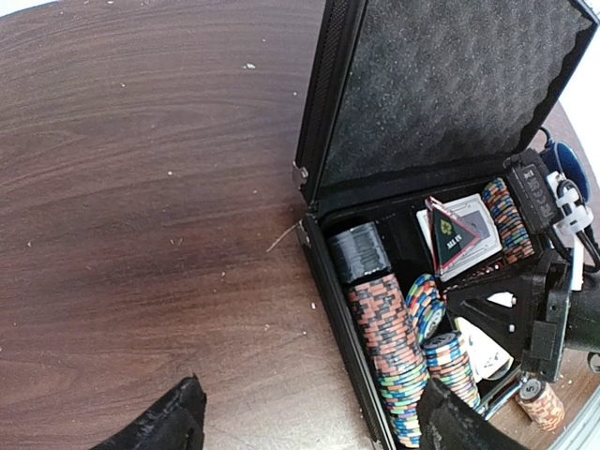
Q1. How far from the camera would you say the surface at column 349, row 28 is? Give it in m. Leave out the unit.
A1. 0.12

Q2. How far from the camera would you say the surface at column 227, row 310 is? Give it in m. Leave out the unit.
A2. 0.22

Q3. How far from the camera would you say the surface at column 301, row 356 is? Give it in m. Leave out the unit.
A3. 0.22

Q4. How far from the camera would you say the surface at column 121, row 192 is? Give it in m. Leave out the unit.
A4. 0.21

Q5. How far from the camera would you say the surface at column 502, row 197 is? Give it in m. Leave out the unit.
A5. 0.29

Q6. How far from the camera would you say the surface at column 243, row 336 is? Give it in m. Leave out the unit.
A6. 0.21

